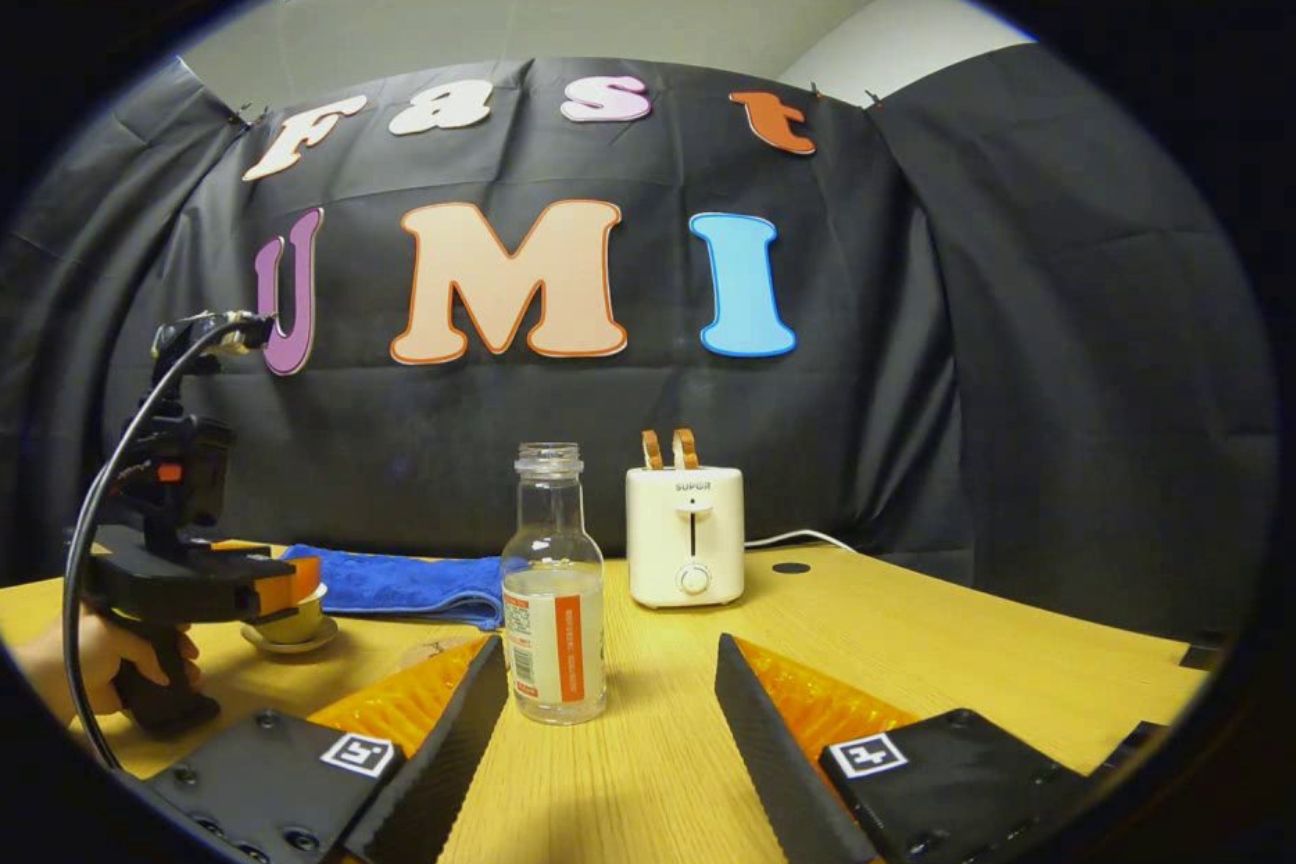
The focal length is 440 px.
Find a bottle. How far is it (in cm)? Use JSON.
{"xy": [552, 563], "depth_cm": 25.6}
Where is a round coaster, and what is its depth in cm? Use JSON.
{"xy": [330, 626], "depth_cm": 34.3}
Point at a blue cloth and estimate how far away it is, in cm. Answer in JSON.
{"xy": [379, 584], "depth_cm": 46.1}
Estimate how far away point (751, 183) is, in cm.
71.9
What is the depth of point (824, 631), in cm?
39.2
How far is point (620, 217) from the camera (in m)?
0.696
